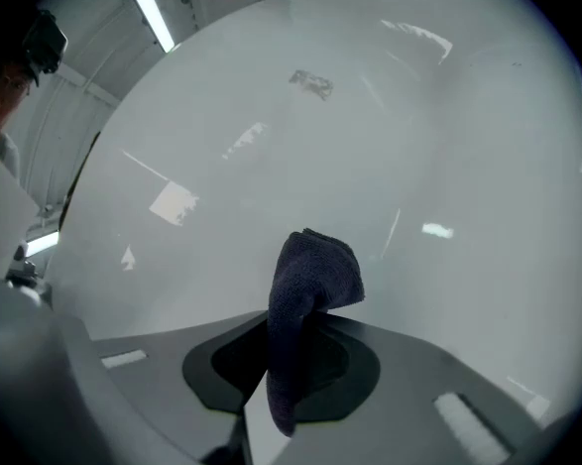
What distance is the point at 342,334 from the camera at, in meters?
0.064
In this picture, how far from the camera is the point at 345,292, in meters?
0.094
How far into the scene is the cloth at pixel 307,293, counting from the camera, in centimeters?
8.6
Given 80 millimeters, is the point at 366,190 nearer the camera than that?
No
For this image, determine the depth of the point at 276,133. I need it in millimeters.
164
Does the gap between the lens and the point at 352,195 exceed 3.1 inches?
Yes
